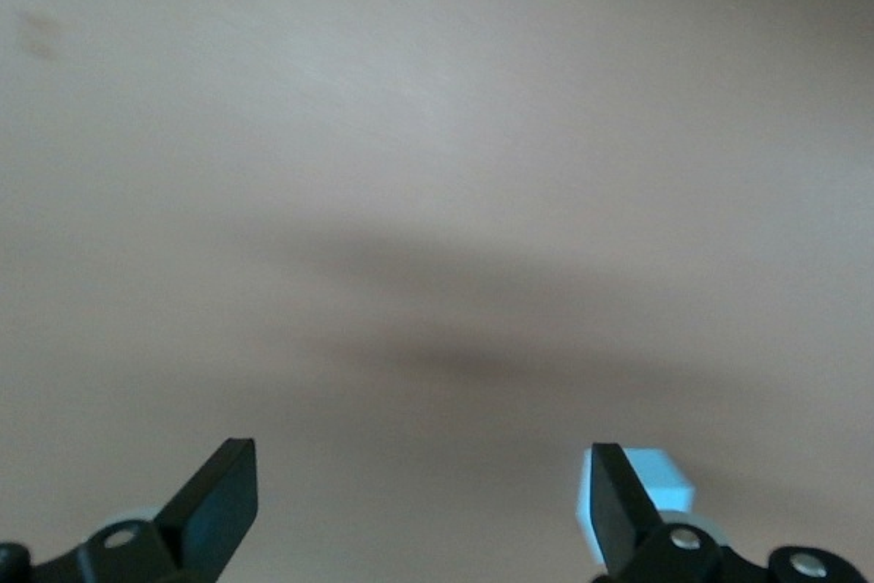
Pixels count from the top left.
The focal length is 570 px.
Please report the left/right offset of the blue block near <669, 491> from the gripper. Round it. Answer in a sentence.
The side-to-side move that centers the gripper on the blue block near <669, 491> is 17 cm to the right.
Is the blue block near <669, 491> still farther away than 60 cm along the line the tool tip is pointing? Write 1 for yes and 0 for no.
0
